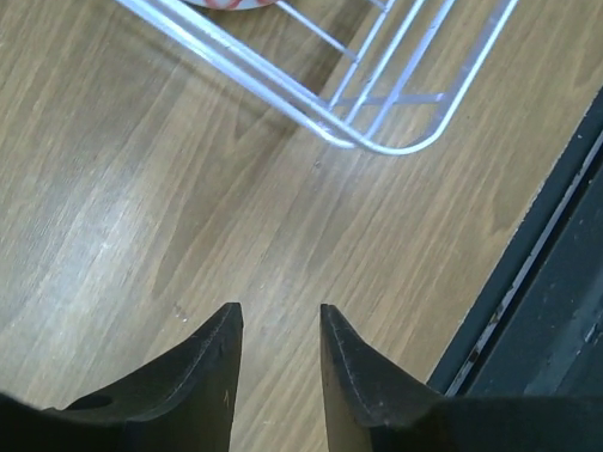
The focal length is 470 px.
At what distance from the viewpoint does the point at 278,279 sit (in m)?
0.273

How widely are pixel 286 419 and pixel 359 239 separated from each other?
0.120 meters

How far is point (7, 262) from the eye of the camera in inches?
9.41

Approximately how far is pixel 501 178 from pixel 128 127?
226mm

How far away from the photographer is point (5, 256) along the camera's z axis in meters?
0.238

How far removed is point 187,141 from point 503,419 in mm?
242

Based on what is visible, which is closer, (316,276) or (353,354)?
(353,354)

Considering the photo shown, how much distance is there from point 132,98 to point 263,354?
6.28 inches

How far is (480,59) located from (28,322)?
246 mm

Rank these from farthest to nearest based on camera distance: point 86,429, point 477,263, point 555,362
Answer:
point 555,362
point 477,263
point 86,429

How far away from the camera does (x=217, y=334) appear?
0.365 ft

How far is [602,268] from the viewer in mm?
325

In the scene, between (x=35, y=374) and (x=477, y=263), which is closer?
(x=35, y=374)

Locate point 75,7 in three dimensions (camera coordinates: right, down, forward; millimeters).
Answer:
(-111, -108, 236)

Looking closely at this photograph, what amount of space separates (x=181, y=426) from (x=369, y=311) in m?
0.225

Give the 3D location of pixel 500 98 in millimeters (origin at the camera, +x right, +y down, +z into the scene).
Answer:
(124, -79, 295)

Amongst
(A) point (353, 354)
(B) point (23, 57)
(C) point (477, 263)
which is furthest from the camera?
(C) point (477, 263)

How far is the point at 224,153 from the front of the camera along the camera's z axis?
0.259 m

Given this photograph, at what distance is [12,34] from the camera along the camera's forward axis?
23.1 cm

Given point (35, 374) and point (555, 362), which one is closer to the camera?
point (35, 374)

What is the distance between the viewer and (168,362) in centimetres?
9.3

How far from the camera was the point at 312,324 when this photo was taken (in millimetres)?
281

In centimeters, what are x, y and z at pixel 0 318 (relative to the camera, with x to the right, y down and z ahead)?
(-15.8, 4.9, 24.0)
